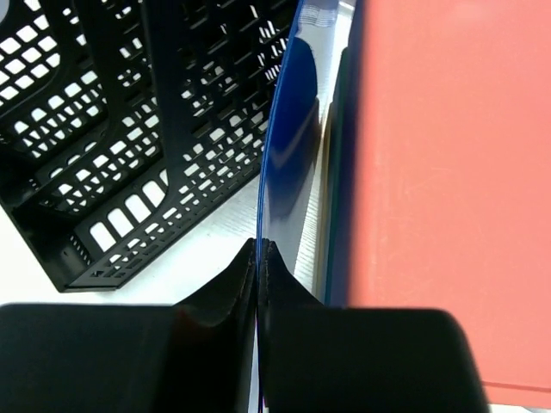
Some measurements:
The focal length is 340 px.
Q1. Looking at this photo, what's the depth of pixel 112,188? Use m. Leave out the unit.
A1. 0.354

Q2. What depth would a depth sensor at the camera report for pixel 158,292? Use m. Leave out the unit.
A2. 0.347

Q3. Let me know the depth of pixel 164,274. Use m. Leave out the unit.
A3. 0.351

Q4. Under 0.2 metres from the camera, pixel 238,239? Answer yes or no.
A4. No.

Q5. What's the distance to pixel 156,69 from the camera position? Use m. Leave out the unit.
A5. 0.164

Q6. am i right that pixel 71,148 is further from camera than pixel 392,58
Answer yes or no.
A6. Yes.

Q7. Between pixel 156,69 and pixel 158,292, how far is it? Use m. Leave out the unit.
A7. 0.246

